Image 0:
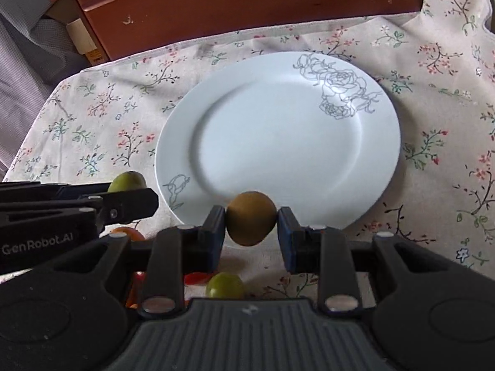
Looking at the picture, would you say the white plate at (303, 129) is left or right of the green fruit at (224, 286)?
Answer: Right.
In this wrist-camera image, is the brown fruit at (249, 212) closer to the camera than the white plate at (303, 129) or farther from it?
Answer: Closer.
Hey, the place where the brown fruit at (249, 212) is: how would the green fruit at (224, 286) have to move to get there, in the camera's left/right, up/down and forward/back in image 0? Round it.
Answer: Right: 2 cm; up: 5 cm; back: 3 cm.
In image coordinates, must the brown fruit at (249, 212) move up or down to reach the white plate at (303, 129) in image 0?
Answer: Up.
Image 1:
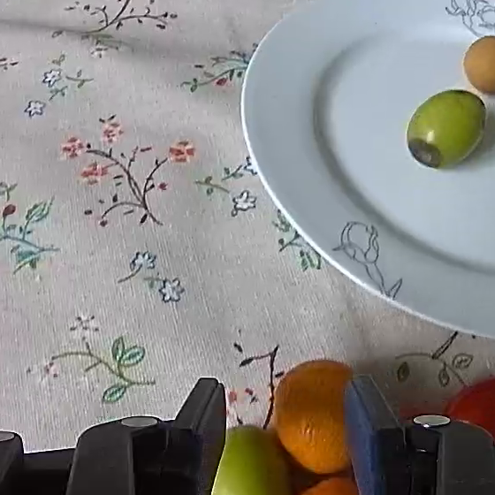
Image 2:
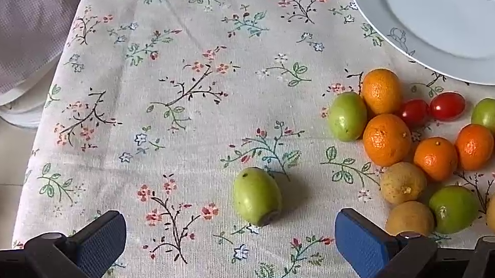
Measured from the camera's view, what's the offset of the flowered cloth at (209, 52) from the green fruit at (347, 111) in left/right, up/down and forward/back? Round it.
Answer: Left: 9 cm; up: 5 cm; forward: 7 cm.
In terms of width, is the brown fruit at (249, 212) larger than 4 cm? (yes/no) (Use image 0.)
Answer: No.
